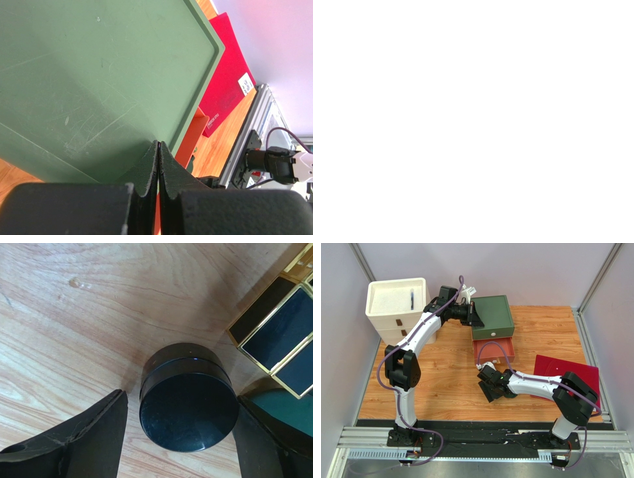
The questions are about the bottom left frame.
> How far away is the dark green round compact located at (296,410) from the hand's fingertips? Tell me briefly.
Straight-line range from the fingertips to the dark green round compact located at (296,410): 6.5 cm.
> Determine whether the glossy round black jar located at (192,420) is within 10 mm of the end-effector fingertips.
No
